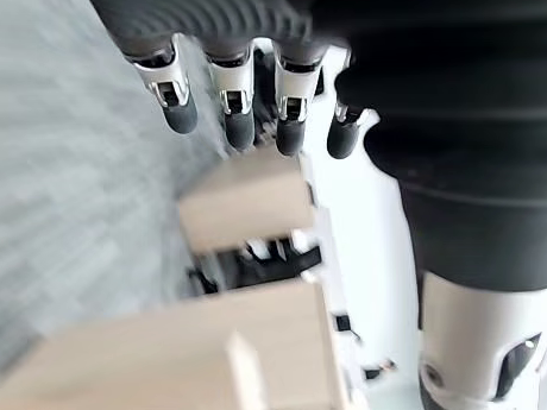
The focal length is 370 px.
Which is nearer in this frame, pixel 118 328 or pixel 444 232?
pixel 444 232

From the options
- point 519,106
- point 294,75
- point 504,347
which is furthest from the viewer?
point 294,75

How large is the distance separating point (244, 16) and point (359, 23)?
0.028 metres

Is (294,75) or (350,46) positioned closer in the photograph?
(350,46)

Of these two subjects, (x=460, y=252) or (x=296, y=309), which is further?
(x=296, y=309)

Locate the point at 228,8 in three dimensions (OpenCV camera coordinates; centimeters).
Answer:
(-0.9, -3.9, 7.8)

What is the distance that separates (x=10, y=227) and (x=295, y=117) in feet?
3.814

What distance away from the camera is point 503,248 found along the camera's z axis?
0.209ft

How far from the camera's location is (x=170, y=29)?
0.090 m

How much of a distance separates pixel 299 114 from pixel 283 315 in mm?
730

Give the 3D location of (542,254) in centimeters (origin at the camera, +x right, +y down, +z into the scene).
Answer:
(4.5, 0.8, 6.3)

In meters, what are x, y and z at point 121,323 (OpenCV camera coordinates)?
(-0.408, 0.319, 0.966)

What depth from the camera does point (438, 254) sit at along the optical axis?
7.3cm

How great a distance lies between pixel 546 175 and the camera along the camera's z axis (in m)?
0.056

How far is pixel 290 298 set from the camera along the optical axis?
2.960 ft

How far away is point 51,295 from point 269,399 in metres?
0.859

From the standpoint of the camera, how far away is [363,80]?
0.066 m

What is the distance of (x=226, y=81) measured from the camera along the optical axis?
15.8cm

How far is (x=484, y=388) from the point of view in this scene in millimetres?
78

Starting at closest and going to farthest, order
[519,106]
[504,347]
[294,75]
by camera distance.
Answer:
[519,106], [504,347], [294,75]

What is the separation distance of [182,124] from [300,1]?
0.380ft

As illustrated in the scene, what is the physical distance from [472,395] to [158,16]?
10.8cm

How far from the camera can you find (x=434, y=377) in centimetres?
8.7
